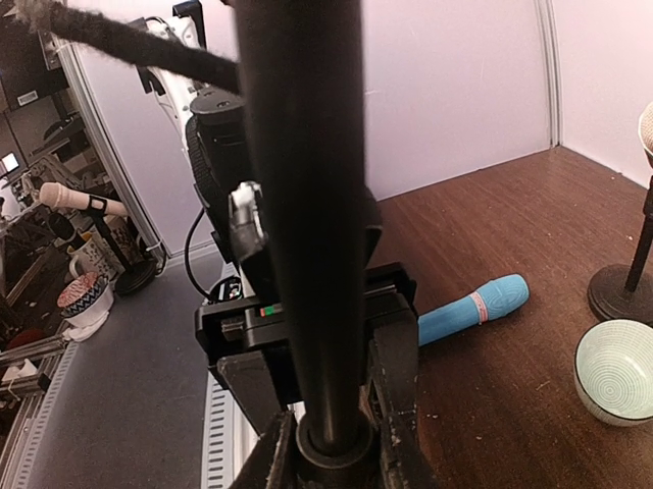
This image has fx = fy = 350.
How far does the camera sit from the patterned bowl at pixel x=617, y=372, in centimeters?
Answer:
about 24.2 centimeters
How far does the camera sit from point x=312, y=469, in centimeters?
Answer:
about 7.0 centimeters
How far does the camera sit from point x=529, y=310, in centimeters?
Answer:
about 37.2 centimeters
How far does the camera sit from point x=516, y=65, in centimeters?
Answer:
about 65.5 centimeters
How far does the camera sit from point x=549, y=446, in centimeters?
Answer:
about 23.3 centimeters
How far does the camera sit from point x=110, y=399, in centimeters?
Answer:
about 41.0 centimeters
